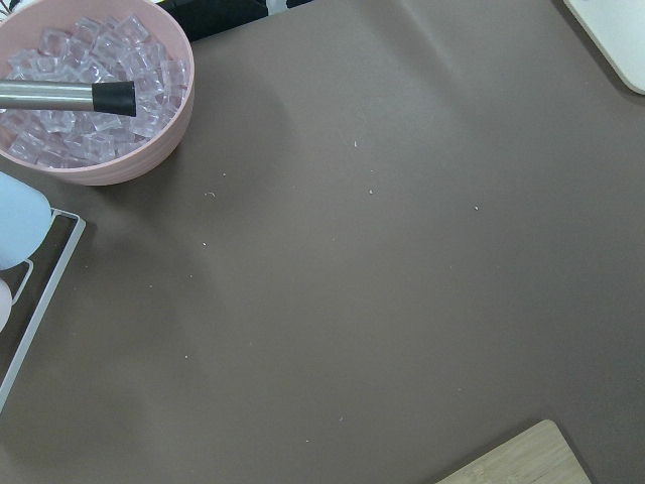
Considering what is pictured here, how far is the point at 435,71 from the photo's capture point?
1.812 feet

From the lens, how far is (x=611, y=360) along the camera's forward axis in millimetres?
448

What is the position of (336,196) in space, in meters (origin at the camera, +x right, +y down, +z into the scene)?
(0.014, -0.051, 0.493)

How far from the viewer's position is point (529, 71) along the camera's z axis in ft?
1.832

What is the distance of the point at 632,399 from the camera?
437 mm

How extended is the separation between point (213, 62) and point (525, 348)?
45.7 centimetres

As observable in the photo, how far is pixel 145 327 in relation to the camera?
17.30 inches

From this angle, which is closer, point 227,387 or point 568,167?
point 227,387

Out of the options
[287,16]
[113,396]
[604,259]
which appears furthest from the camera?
[287,16]

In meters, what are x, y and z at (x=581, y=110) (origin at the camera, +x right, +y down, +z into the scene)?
(0.299, -0.156, 0.543)

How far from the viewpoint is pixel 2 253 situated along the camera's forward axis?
35.5cm

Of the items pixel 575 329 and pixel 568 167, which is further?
pixel 568 167

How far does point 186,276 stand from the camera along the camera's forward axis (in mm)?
457

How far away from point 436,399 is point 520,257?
16.9 centimetres

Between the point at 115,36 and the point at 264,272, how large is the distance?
0.921ft

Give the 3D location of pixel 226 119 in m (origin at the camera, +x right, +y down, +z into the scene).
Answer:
(-0.107, -0.138, 0.518)

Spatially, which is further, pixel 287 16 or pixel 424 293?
pixel 287 16

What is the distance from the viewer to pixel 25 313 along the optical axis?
17.16 inches

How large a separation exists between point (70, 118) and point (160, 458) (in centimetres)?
32.0

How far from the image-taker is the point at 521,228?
1.608 feet

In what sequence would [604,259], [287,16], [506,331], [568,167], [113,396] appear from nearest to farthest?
1. [113,396]
2. [506,331]
3. [604,259]
4. [568,167]
5. [287,16]

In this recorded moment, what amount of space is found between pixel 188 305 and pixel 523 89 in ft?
1.466

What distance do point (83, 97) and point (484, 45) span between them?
450mm
